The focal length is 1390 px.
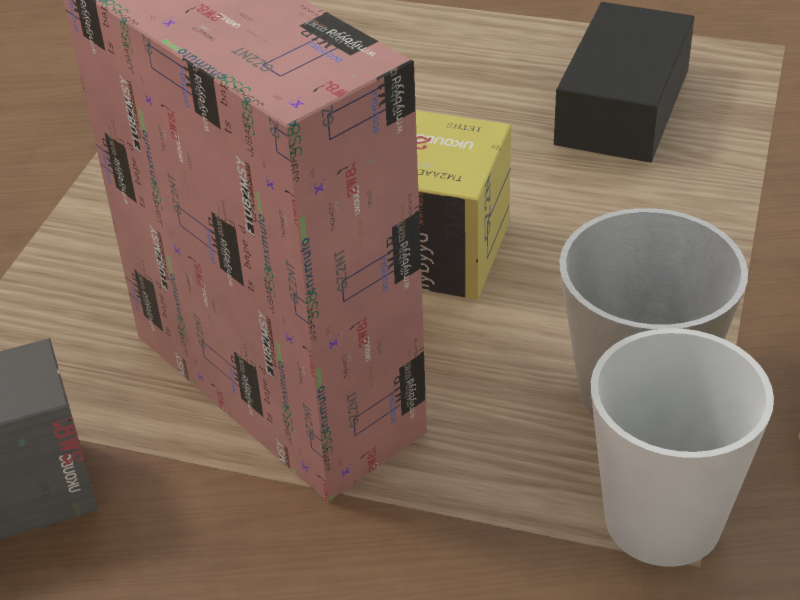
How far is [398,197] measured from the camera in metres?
0.565

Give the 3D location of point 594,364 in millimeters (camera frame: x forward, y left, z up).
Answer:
(641, -90, -30)

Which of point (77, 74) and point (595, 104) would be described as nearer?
point (595, 104)

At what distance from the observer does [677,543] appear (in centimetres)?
59.2

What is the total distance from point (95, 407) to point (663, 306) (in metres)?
0.286

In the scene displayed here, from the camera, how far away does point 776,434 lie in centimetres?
66.2

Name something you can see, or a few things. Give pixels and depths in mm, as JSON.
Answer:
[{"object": "cup", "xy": [646, 281], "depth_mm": 683}]

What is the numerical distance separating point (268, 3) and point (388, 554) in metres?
0.244

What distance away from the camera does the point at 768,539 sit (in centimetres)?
61.6

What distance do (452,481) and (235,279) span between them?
5.59 inches

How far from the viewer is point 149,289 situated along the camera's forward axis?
682 millimetres

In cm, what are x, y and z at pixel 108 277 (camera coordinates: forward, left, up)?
(76.5, 16.0, 1.2)

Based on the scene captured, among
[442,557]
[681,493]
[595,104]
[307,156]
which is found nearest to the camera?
[307,156]

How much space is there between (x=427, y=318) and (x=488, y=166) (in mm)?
86

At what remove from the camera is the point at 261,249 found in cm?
56.5

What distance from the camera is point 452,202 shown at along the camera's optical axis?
27.58 inches

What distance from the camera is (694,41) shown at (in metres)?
0.923

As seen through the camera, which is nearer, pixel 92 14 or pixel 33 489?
pixel 92 14
